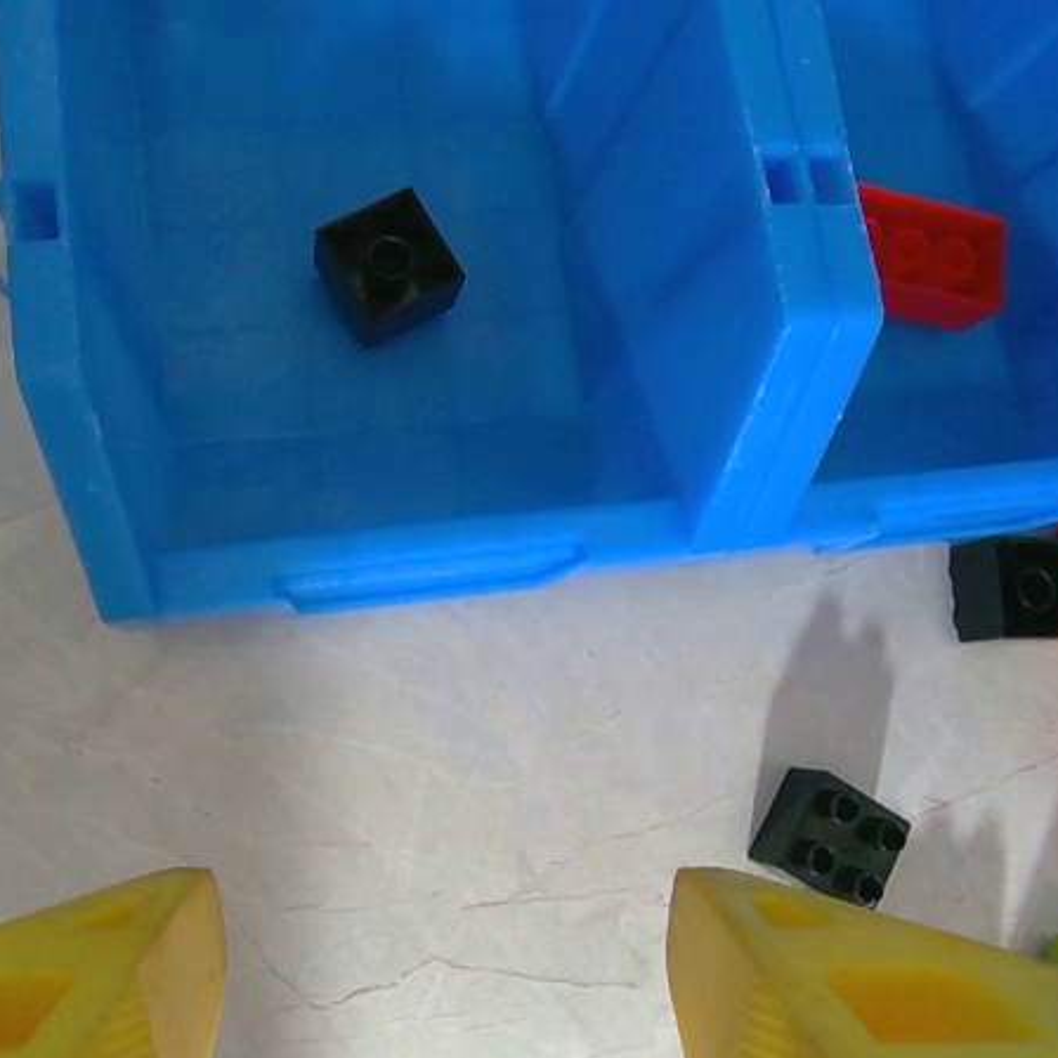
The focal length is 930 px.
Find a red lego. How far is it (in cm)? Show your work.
Location: (941, 253)
Edges: (916, 323), (941, 205)
Apparent size = sqrt((941 - 916)^2 + (323 - 205)^2) = 121 px
True size ≈ 3.6 cm
Distance = focal length * true size / apparent size = 930 * 3.6 / 121 = 27.7 cm
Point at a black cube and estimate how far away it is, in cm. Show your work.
Location: (386, 260)
Edges: (361, 211), (418, 325)
Apparent size = sqrt((418 - 361)^2 + (325 - 211)^2) = 127 px
True size ≈ 3.5 cm
Distance = focal length * true size / apparent size = 930 * 3.5 / 127 = 25.6 cm
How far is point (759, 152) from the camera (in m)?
0.183
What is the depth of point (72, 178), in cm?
16.6
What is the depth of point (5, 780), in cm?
24.8
